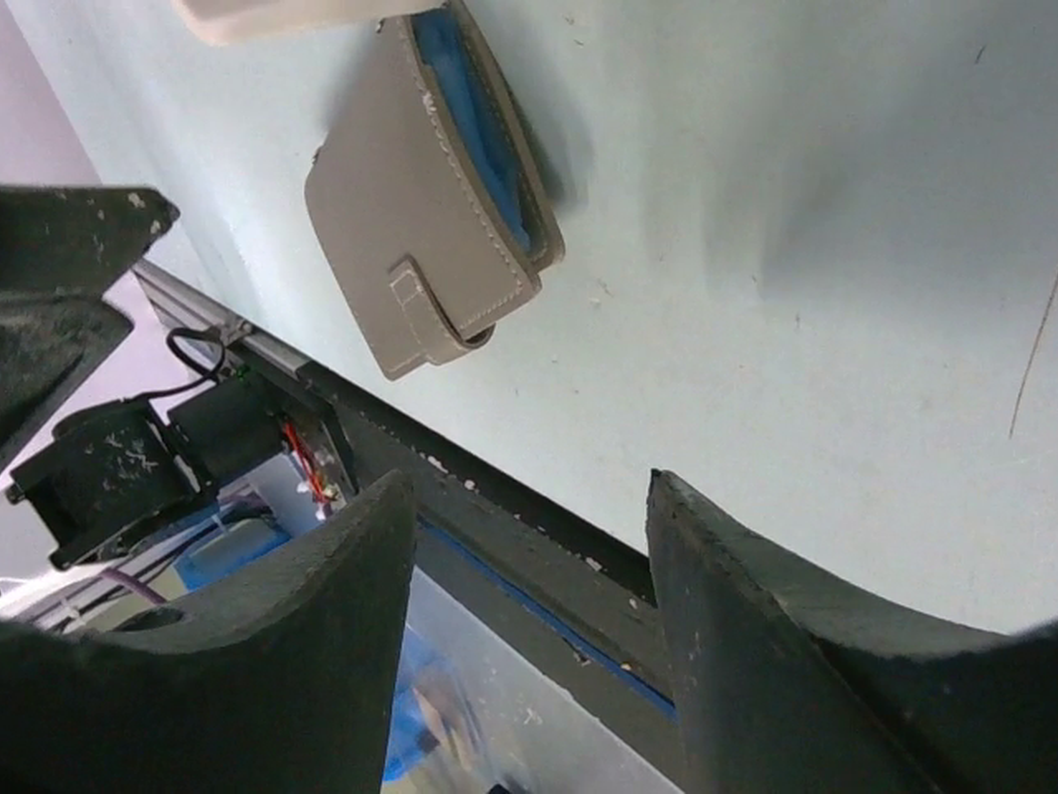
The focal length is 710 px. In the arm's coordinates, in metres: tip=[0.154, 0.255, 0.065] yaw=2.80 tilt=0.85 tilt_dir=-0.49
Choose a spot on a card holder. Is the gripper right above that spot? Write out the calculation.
Card holder: at (437, 260)
Spot straight below the gripper: (691, 370)
Error right in the picture ≈ -0.064 m
Error up in the picture ≈ 0.011 m
Picture right, in the arm's axes = (cos(yaw), sin(yaw)) = (cos(2.80), sin(2.80)) = (-0.942, 0.335)
Picture up, in the arm's axes = (-sin(yaw), cos(yaw)) = (-0.335, -0.942)
Move = error right × picture right + error up × picture up = -0.064 × (-0.942, 0.335) + 0.011 × (-0.335, -0.942) = (0.057, -0.032) m
Target = tip + move = (0.154, 0.255) + (0.057, -0.032) = (0.211, 0.223) m
Length of the move = √(0.057² + (-0.032)²) = 0.065 m
Lined up (within 0.02 m)? 0.065 ≥ 0.02, so no
